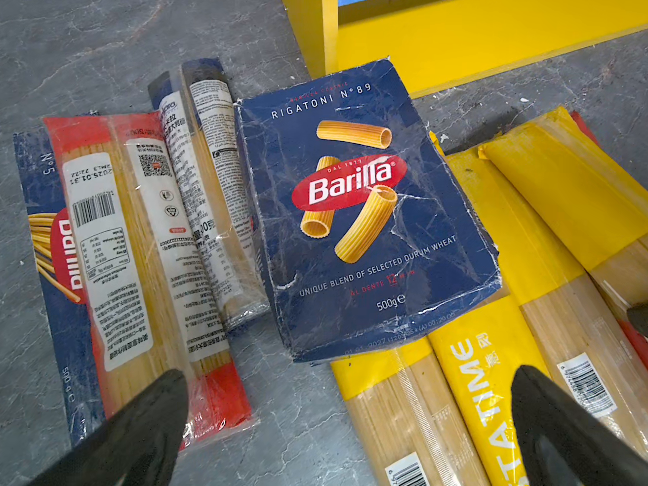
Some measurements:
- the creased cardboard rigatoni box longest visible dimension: 0.20 m.
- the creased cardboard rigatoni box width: 0.14 m.
